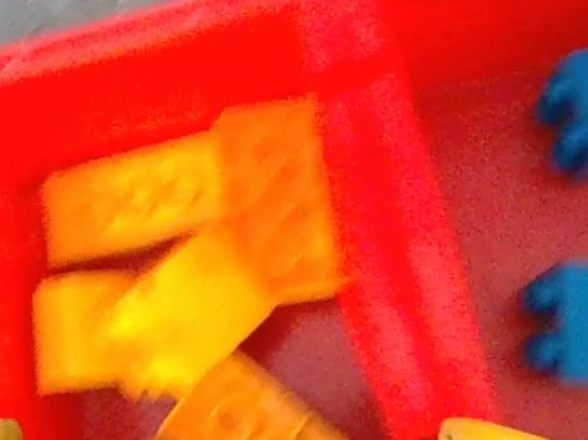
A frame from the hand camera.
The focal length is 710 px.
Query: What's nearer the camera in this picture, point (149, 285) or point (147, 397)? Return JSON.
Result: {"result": "point (149, 285)"}
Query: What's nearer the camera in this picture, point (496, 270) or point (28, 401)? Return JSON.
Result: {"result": "point (28, 401)"}
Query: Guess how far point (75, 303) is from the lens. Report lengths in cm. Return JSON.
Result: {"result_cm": 21.2}
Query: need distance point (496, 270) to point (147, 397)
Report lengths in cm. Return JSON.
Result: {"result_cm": 12.1}
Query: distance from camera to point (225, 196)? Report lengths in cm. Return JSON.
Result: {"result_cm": 23.3}
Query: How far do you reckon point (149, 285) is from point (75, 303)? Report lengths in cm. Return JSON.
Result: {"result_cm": 3.3}
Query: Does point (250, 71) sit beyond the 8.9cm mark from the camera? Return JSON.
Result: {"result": true}
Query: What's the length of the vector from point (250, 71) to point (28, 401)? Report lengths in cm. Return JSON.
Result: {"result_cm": 11.6}
